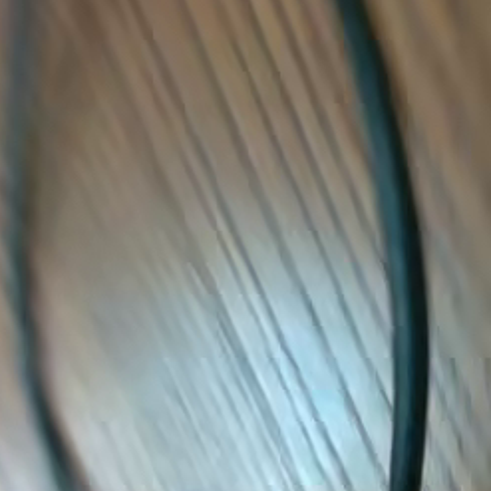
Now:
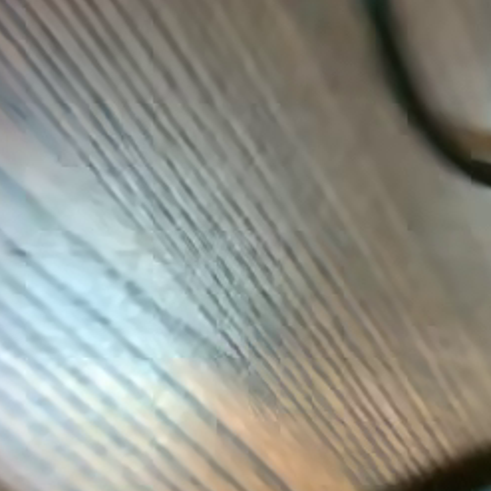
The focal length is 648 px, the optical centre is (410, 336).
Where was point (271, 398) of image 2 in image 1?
out of view
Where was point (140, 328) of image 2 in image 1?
out of view
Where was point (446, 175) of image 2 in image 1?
out of view
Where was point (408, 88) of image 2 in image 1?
out of view
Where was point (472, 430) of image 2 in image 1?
out of view
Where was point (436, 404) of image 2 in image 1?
out of view
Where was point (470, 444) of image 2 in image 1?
out of view
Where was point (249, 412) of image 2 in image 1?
out of view
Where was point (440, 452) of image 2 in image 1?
out of view
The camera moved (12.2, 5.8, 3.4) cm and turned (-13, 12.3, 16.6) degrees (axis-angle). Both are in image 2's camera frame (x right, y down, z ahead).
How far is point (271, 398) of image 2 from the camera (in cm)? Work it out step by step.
Match in image 1: out of view, so can't triangulate
Estimated depth ≈ 14.6 cm
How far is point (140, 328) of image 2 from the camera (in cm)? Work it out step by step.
Match in image 1: out of view, so can't triangulate
Estimated depth ≈ 13.5 cm
